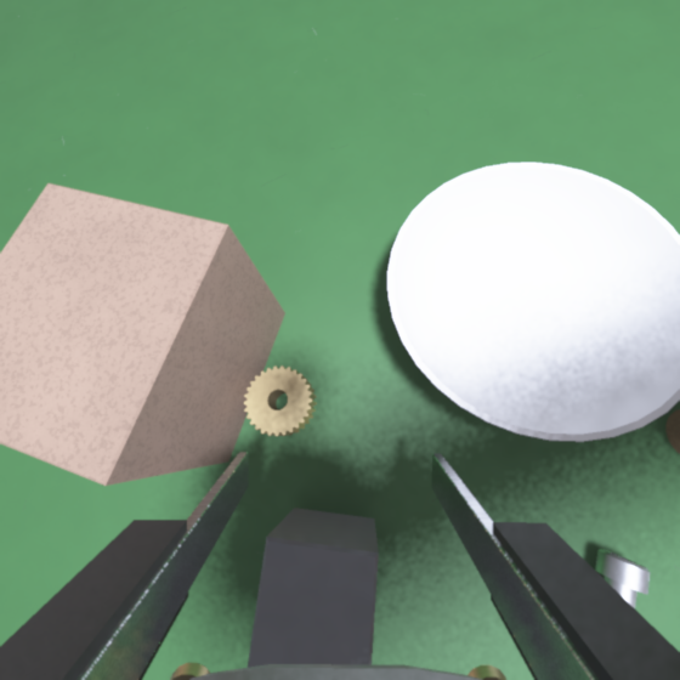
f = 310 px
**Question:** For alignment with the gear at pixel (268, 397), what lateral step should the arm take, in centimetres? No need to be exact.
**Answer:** The left/right displacement of the gear at pixel (268, 397) relative to the tool tip is 4 centimetres to the left.

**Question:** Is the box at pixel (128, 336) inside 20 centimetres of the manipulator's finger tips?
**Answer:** Yes.

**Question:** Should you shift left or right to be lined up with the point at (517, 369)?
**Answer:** To bring the tool in line with the point at (517, 369), nudge it right.

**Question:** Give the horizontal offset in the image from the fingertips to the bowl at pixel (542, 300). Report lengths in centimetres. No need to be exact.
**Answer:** The horizontal offset in the image from the tool tip to the bowl at pixel (542, 300) is 13 centimetres to the right.

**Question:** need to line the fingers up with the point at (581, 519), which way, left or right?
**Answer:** Aligning the TCP with the point at (581, 519) requires a shift to the right.

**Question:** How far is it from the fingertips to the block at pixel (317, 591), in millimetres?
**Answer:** The straight-line distance between the gripper tips and the block at pixel (317, 591) is 43 millimetres.

